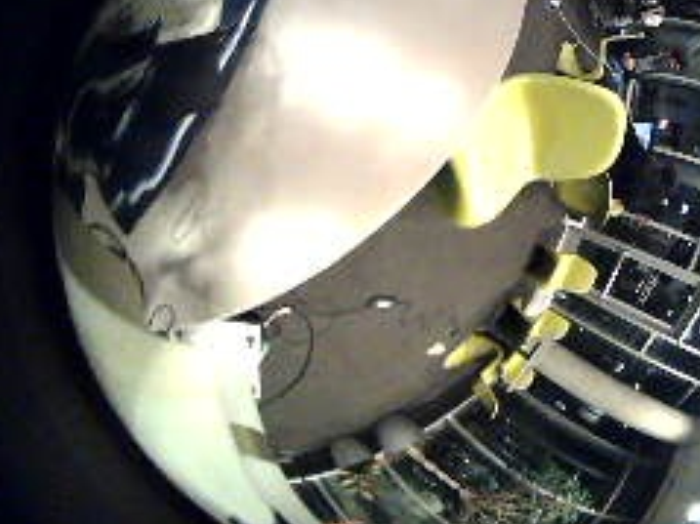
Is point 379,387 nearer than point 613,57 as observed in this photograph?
No

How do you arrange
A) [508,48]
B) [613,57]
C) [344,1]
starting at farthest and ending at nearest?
[613,57] → [508,48] → [344,1]

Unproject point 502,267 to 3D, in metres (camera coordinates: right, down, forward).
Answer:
(1.450, 0.141, 1.854)

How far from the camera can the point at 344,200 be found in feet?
0.661

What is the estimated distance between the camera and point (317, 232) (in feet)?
0.692

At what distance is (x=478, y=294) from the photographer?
74.60 inches

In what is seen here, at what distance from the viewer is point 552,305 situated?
2.669m

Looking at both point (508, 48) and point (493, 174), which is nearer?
point (508, 48)

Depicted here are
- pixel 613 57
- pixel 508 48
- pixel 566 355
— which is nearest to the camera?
pixel 508 48

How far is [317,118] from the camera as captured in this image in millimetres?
157

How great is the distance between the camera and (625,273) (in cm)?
194.9

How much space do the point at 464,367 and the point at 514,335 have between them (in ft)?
2.632

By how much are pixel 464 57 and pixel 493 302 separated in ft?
8.354

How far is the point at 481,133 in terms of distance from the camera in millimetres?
527

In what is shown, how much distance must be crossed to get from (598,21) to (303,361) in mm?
4687

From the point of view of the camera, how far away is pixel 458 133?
7.65 inches

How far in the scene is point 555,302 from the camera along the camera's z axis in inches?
106.21

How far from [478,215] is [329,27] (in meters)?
0.784

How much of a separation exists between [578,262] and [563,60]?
2.304 metres

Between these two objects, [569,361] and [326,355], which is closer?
[326,355]

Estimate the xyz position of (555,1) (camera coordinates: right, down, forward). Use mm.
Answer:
(1386, -2044, 345)

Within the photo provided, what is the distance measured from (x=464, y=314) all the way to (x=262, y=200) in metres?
2.185

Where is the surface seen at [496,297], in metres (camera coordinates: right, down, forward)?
(1.530, 0.483, 2.110)
